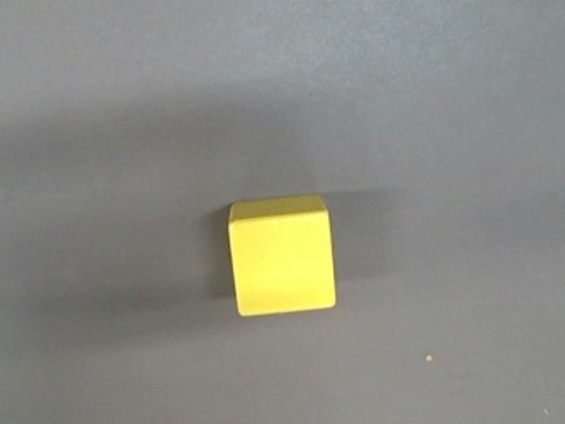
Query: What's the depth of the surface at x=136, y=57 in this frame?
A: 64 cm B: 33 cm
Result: B: 33 cm
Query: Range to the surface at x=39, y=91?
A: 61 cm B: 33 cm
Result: B: 33 cm
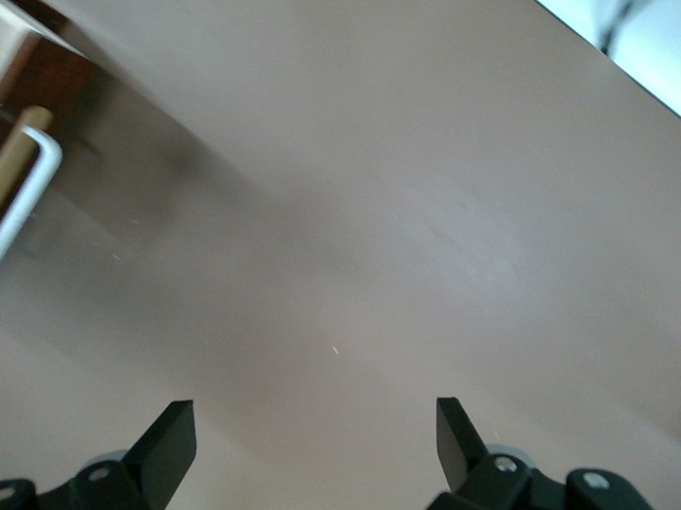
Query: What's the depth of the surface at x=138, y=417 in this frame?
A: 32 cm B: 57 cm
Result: B: 57 cm
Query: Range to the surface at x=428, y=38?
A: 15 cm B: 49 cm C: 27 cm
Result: B: 49 cm
